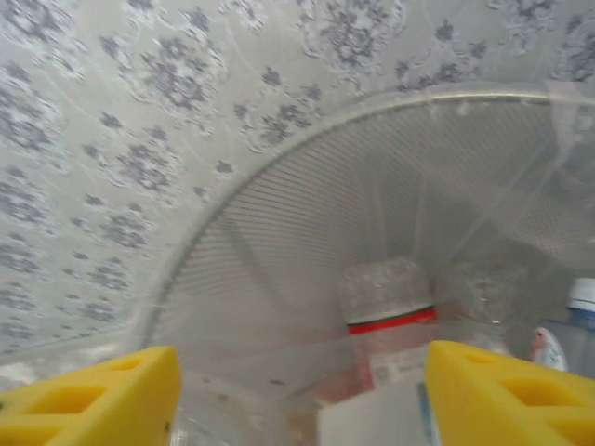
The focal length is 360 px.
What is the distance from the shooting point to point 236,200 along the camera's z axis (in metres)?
0.18

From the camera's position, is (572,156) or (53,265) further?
(53,265)

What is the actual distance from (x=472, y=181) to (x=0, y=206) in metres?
0.36

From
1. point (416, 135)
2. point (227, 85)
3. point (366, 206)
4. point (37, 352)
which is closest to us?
point (416, 135)

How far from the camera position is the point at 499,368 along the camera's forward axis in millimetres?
73

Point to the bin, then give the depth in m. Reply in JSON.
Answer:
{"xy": [278, 232], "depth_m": 0.197}

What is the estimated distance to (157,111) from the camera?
0.25 metres

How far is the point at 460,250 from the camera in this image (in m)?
0.25

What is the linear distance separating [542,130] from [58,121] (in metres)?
0.29

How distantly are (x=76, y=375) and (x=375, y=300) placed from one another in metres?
0.20

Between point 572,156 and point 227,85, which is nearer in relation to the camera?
point 572,156

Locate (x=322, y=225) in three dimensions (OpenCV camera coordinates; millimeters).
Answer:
(14, 1, 214)

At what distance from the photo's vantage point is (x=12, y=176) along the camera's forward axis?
10.80 inches

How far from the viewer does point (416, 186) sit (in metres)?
0.22

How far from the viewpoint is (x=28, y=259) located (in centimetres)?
35.3

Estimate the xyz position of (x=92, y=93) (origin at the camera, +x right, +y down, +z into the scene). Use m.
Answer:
(-0.133, -0.084, 0.233)

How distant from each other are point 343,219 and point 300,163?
48 mm

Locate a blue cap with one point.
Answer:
(582, 310)

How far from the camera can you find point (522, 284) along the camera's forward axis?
0.24m
